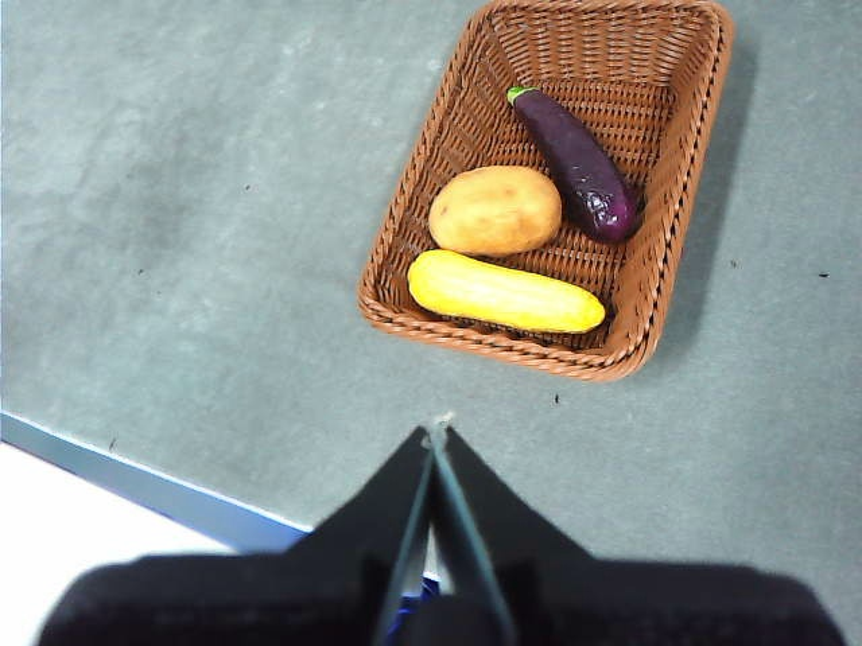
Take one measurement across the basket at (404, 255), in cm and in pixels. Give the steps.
Real size: about 19.3 cm
Opposite edges: (420, 134), (693, 203)
Size in the image = sqrt((693 - 420)^2 + (203 - 134)^2) = 282 px
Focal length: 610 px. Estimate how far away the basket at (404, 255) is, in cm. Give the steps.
Depth = focal length * real size / size in the image = 610 * 19.3 / 282 = 41.7 cm
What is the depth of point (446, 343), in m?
0.373
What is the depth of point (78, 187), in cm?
61.4
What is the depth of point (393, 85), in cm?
55.2
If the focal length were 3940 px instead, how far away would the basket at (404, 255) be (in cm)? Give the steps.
Depth = focal length * real size / size in the image = 3940 * 19.3 / 282 = 269.7 cm
